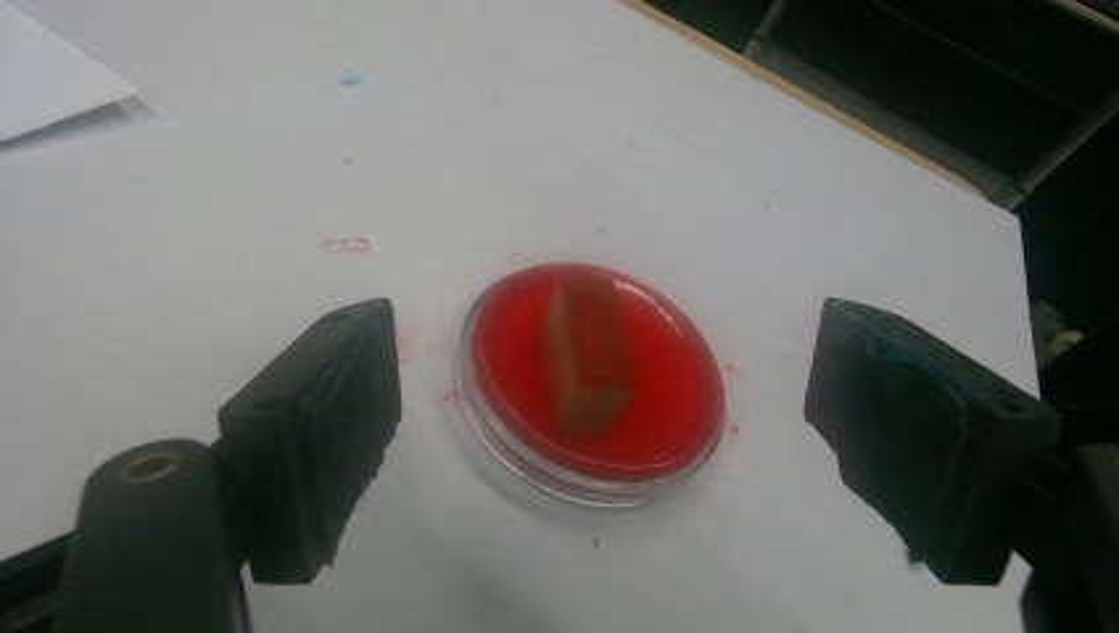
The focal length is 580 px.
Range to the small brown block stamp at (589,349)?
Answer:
Roughly 0.137 m.
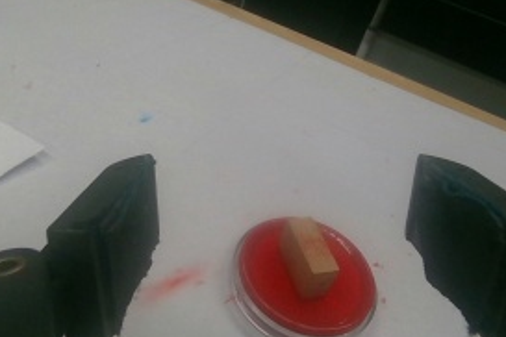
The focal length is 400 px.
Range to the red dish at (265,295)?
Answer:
Roughly 0.198 m.
